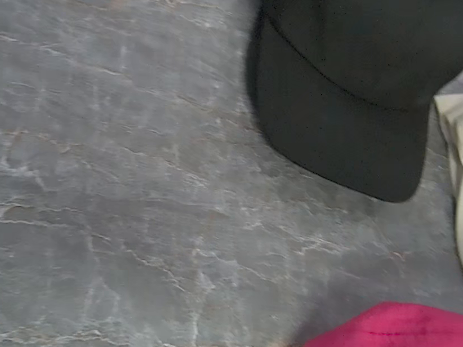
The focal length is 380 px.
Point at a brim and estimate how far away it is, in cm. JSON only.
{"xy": [356, 143], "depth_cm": 31.1}
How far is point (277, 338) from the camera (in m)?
0.27
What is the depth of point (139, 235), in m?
0.25
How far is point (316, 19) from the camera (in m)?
0.30
